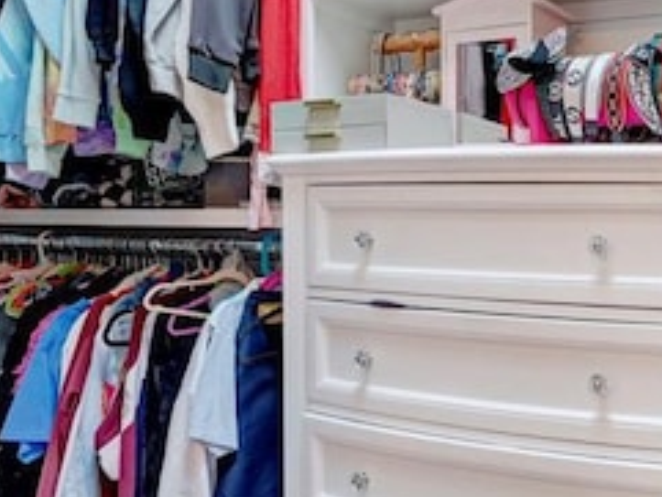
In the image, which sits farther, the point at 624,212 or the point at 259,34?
the point at 259,34

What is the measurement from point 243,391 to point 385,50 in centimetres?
82

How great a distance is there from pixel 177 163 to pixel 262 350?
552 mm

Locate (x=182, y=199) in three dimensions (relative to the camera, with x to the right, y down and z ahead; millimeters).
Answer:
(-346, -129, 2102)

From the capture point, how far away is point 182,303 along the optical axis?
1800mm

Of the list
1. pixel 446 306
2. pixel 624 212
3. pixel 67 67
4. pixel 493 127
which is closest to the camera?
pixel 624 212

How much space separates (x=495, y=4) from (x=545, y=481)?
3.02 ft

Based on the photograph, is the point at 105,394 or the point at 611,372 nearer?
the point at 611,372

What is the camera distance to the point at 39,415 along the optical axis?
1834 mm

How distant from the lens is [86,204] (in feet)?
7.36

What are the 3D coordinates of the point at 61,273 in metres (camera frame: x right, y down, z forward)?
(-0.63, 0.06, 2.17)

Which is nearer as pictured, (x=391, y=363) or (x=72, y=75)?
(x=391, y=363)

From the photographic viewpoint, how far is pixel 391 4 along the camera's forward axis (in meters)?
1.73

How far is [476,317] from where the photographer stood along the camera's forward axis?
120cm

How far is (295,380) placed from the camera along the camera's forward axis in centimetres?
149

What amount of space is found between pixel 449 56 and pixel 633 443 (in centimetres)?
87

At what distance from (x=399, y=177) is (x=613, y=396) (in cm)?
50

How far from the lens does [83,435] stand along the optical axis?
1776 millimetres

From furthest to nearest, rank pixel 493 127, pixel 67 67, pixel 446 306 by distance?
pixel 67 67 → pixel 493 127 → pixel 446 306

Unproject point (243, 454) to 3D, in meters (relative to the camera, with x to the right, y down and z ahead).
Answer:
(-0.15, 0.40, 1.60)

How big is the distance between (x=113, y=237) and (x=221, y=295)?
58 cm

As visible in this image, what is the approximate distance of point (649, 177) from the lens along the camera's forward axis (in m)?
1.02

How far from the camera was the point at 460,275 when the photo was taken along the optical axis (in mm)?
1221
